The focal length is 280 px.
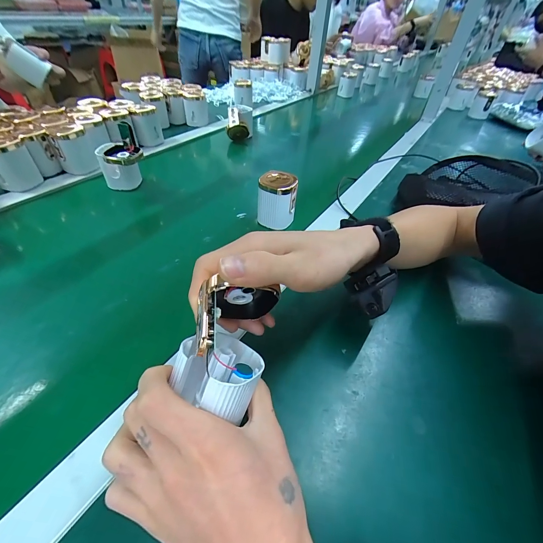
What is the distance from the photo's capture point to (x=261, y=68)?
3.285ft

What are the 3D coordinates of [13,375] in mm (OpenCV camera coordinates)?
(-247, 100, 267)

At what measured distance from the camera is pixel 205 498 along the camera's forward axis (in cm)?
14.9

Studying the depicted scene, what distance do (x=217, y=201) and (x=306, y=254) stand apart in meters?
0.332

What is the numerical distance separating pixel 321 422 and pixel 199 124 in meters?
0.758

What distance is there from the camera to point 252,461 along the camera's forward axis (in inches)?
6.48

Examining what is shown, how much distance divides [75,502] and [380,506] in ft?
0.719

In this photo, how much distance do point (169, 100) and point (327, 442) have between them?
79.8 centimetres

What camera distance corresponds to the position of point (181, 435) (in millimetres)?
154

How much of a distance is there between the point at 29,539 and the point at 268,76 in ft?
3.986

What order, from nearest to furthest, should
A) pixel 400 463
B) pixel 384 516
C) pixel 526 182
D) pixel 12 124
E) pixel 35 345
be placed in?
1. pixel 384 516
2. pixel 400 463
3. pixel 35 345
4. pixel 526 182
5. pixel 12 124

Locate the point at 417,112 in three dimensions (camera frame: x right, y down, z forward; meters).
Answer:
(0.627, -0.683, 1.202)

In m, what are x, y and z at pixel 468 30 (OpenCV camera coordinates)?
(0.555, -0.680, 0.787)

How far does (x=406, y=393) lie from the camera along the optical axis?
0.883ft

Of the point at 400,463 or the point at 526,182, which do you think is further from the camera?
the point at 526,182

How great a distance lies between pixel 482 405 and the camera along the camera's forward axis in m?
0.281

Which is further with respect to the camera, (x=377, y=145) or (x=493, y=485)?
(x=377, y=145)

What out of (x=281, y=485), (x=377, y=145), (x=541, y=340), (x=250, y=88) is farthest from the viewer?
(x=377, y=145)

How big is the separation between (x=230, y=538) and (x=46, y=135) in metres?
0.618

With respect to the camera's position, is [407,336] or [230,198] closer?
[407,336]

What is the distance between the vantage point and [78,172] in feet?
1.704

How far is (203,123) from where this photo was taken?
0.741 metres

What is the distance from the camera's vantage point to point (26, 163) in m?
0.467
